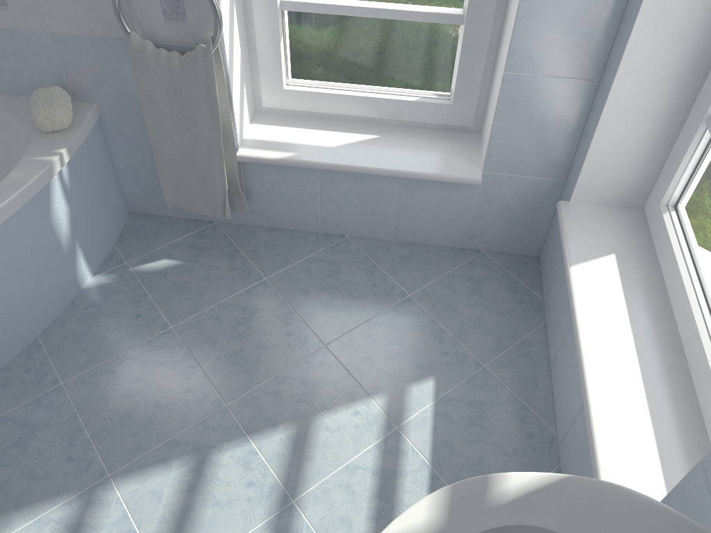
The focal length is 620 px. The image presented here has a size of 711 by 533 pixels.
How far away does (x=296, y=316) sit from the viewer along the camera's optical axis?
1.90 metres

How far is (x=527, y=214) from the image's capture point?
197 centimetres

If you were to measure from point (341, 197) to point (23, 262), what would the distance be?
95 cm

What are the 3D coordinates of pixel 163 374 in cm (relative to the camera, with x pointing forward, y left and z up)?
(175, 55, -31)

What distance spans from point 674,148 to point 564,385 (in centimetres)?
67

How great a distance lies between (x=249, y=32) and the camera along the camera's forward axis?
187 cm

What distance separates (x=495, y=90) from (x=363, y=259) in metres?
0.69

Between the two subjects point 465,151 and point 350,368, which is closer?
point 350,368

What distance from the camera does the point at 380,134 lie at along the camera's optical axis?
2002 mm

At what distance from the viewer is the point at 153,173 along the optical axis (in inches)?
81.2

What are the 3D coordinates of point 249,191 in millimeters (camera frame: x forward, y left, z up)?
(2062, 355, 252)

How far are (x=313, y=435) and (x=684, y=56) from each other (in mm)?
1304

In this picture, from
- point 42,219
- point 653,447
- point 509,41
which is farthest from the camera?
point 42,219

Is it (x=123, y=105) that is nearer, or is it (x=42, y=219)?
(x=42, y=219)

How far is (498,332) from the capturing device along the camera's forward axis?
1.88 meters

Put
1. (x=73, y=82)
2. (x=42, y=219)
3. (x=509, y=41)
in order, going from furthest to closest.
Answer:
(x=73, y=82), (x=42, y=219), (x=509, y=41)

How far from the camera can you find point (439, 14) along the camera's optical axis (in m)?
1.75

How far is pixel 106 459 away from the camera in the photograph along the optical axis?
1.57 m

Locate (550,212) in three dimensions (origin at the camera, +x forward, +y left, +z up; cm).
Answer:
(196, -62, 17)

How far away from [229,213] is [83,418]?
2.50ft

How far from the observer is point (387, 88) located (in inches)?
76.5

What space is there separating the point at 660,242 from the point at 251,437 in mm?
1181
